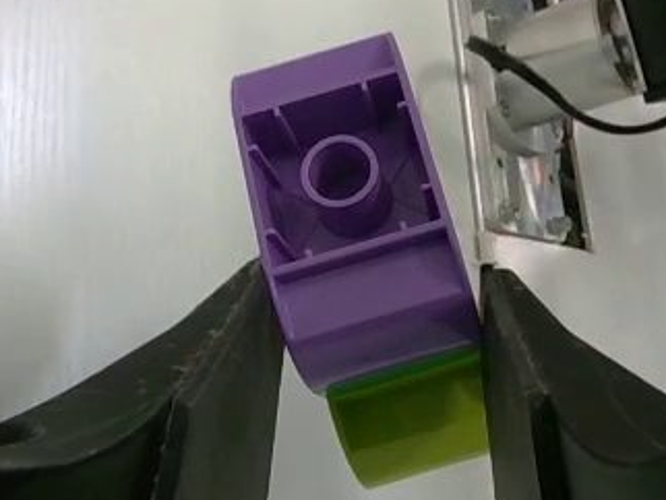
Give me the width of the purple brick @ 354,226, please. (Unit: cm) 3.2cm.
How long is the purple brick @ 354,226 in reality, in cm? 5.8cm.
